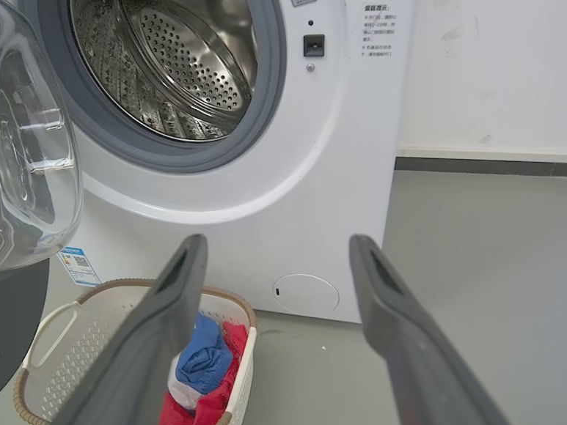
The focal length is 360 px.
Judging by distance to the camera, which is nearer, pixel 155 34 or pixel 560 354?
pixel 560 354

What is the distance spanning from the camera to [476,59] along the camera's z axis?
879 millimetres

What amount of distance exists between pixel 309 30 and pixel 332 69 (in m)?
0.046

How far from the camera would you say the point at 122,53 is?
2.458ft

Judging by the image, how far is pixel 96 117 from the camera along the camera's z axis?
0.518 m

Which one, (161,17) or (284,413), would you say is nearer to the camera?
(284,413)

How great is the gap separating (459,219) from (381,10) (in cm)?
67.6

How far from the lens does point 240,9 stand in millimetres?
724

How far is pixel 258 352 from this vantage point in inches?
25.00

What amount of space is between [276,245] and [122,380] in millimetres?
492

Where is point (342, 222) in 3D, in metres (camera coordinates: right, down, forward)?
(0.080, 0.014, 0.506)

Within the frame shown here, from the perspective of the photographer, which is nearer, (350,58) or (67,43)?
(350,58)

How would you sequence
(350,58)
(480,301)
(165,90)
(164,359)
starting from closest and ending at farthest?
(164,359) < (350,58) < (480,301) < (165,90)

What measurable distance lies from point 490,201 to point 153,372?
1.033 meters

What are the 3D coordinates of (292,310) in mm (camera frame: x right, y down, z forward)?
(14, 177, 650)

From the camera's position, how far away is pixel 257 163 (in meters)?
0.497

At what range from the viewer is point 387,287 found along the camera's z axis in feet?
0.309

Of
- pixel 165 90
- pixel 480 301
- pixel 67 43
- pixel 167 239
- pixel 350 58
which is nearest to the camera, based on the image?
pixel 350 58

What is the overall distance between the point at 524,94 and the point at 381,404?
0.812m

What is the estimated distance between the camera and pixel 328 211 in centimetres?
49.8

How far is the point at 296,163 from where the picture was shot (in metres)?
0.481

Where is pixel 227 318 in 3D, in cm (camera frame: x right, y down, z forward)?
(-9.0, 16.9, 56.8)

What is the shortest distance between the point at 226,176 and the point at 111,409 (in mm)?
469
